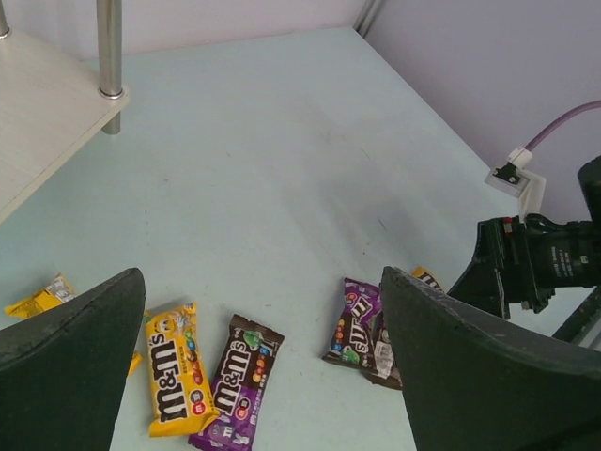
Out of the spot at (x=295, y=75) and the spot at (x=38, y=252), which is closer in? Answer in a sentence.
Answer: The spot at (x=38, y=252) is closer.
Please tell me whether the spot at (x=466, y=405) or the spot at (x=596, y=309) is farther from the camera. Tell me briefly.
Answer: Farther: the spot at (x=596, y=309)
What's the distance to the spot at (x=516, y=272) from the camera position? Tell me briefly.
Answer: Somewhere near 43 cm.
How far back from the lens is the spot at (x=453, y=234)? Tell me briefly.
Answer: 66 cm from the camera.
